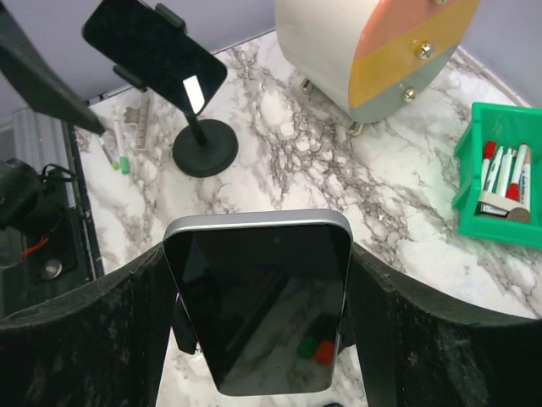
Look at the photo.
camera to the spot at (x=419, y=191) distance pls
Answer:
48.7 cm
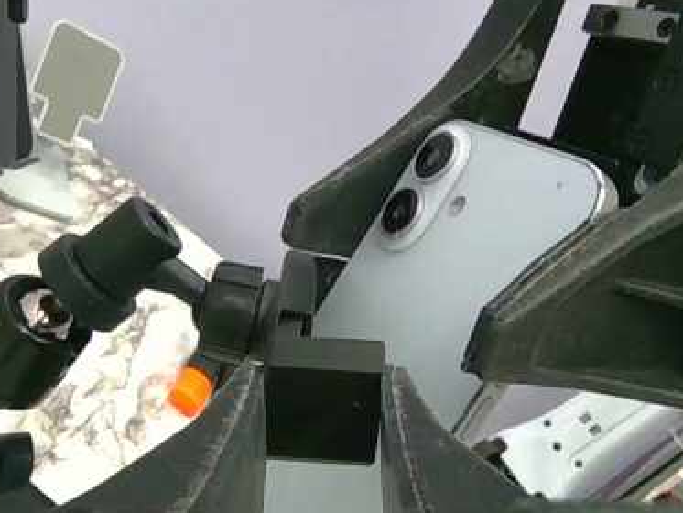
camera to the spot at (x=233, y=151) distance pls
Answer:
76.1 cm
